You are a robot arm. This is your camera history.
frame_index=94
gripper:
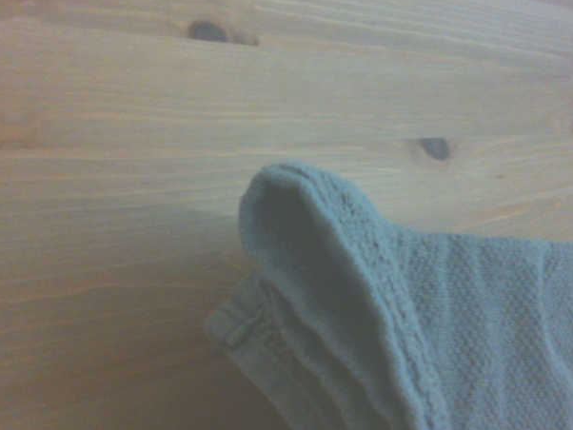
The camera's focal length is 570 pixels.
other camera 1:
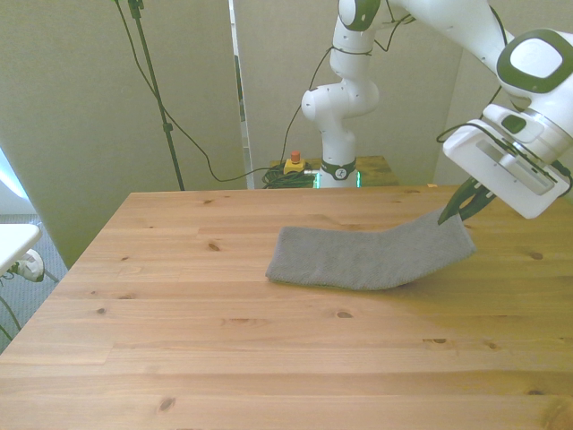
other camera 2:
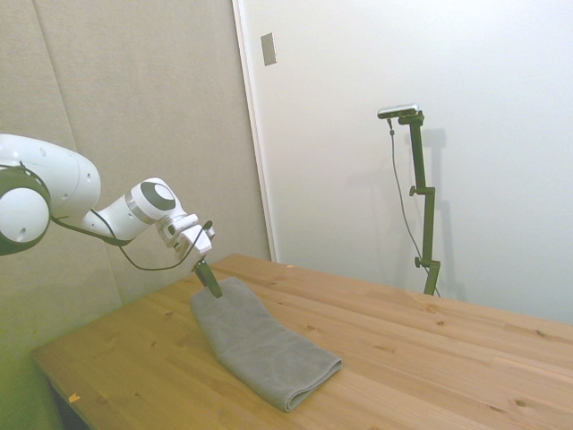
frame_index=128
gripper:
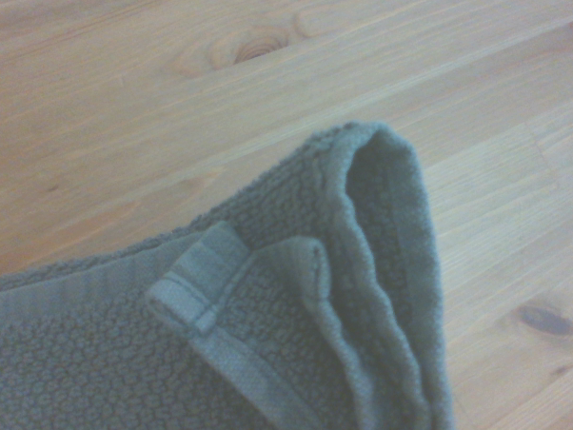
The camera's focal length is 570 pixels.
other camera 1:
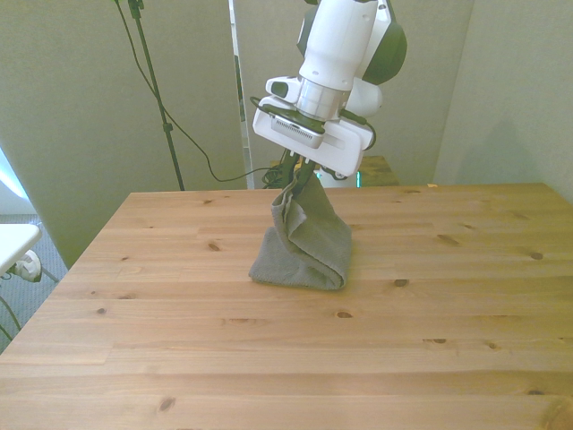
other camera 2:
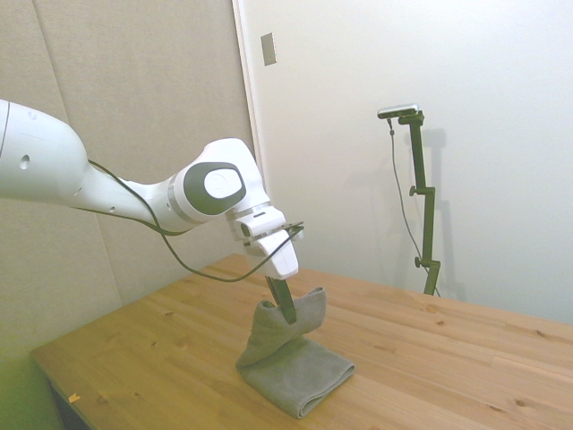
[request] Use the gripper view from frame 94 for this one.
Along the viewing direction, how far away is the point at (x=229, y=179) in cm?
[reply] 25.1 centimeters
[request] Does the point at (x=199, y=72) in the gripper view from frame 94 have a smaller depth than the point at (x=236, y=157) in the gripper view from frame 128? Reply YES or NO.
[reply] YES
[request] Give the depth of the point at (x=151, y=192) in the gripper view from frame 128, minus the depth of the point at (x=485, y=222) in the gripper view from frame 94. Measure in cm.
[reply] -7.6 centimeters
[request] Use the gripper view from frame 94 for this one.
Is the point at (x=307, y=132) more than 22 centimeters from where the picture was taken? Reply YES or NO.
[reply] YES
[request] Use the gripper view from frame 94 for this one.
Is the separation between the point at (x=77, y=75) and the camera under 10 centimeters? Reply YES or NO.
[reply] NO
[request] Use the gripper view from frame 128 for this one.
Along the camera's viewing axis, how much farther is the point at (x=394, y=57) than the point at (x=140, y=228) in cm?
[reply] 6.3 centimeters
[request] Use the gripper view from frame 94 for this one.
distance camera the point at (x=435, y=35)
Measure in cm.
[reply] 35.8 centimeters
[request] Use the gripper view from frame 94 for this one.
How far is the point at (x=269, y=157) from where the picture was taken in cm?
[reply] 26.6 centimeters
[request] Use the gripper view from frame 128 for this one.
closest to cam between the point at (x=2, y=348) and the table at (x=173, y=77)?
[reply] The point at (x=2, y=348)
